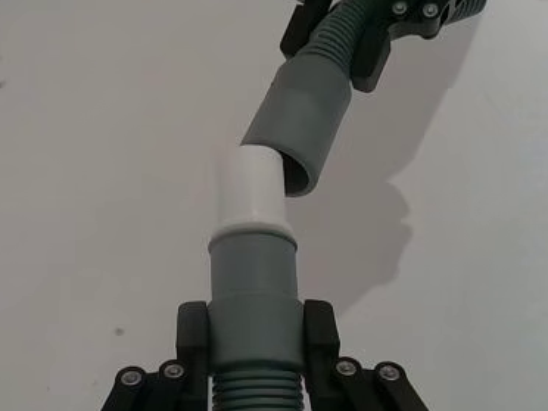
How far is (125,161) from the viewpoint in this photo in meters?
0.41

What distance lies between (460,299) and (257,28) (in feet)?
0.98

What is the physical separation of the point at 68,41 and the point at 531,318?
18.02 inches

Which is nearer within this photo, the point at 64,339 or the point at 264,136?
the point at 264,136

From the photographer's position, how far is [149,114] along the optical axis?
0.45m

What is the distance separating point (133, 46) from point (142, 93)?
0.07 m

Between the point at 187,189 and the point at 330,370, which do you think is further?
the point at 187,189

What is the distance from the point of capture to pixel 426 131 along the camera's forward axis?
378 mm

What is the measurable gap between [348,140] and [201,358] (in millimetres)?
262

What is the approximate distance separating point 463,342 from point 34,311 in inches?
9.48

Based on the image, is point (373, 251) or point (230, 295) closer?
point (230, 295)

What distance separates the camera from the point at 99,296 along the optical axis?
33.4 centimetres

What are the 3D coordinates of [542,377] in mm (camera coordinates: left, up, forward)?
(-123, -79, 267)

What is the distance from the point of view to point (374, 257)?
32.4 cm

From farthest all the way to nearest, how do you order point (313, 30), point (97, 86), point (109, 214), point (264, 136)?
point (97, 86)
point (109, 214)
point (313, 30)
point (264, 136)

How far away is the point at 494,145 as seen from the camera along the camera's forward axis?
0.36m

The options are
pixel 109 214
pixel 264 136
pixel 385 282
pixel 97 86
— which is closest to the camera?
pixel 264 136

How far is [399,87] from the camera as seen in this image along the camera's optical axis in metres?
0.41

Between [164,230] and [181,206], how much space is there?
21 millimetres

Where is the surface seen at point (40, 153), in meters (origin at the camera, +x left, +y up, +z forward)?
(0.179, 0.040, 0.437)

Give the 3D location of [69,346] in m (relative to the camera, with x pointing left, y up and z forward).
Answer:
(0.115, -0.079, 0.313)

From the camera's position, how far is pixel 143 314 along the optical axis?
321mm

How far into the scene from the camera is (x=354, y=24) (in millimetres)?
221
